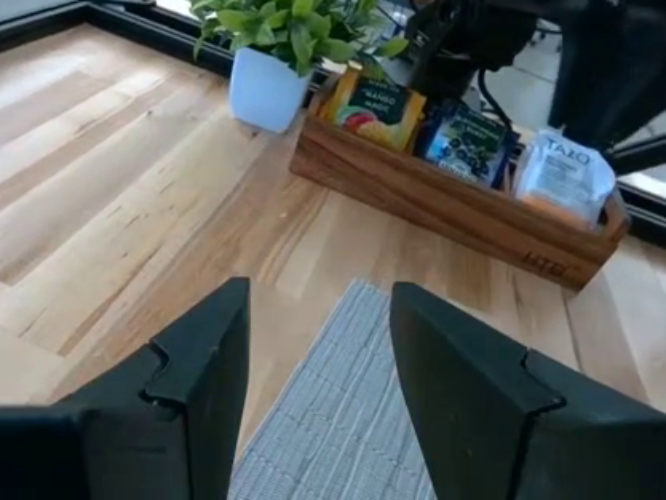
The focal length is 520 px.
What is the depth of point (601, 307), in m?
0.379
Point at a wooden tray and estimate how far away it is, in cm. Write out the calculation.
Pixel: (388, 179)
Endpoints: (293, 158), (617, 245)
Size in the image = √((617 - 293)² + (245 - 158)²) = 335 px
True size ≈ 24.4 cm
Distance from the camera = focal length · true size / size in the image = 520 · 24.4 / 335 = 37.9 cm
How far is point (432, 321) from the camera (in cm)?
8.5
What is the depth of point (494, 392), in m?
0.066
